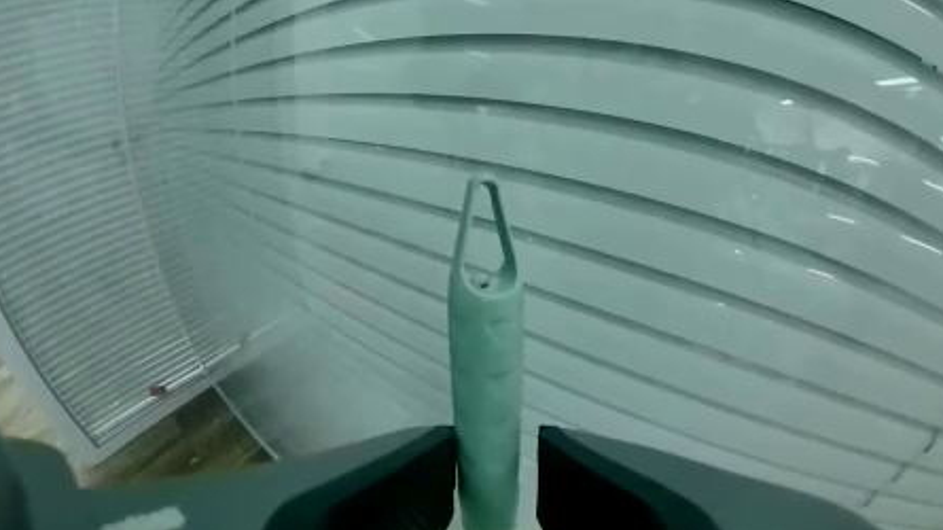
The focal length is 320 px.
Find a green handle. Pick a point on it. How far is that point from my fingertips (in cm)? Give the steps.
Where the fingertips would meet: pixel (479, 427), depth ≈ 10.7 cm
Green handle: pixel (482, 306), depth ≈ 9.0 cm
Ahead = object depth - fingertip depth = 9.0 - 10.7 = -1.7 cm
Right of the fingertips ≈ 0.2 cm
Down from the fingertips ≈ -4.5 cm
Distance = √(ahead² + right² + down²) = √((-1.7)² + 0.2² + (-4.5)²) = 4.8 cm
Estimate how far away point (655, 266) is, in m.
0.10
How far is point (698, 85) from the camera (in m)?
0.07
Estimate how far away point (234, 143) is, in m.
0.19
